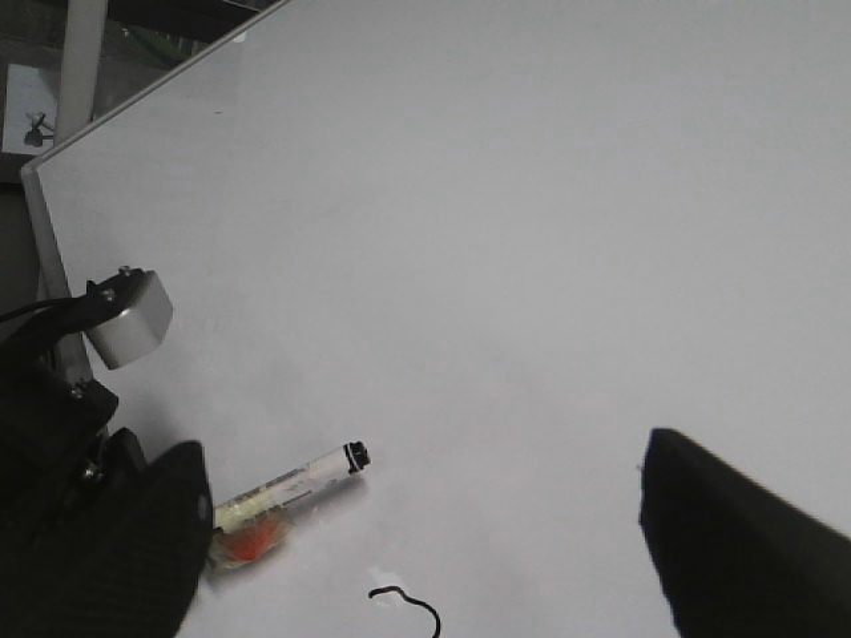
Point to the board, then give the depth in mm. Format: JSON
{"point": [532, 201], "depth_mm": 449}
How far do I shift left or right to line up with the marker at (299,484)? In mm, please. Roughly is fine. Format: JSON Use signs: + is left.
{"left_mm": 69}
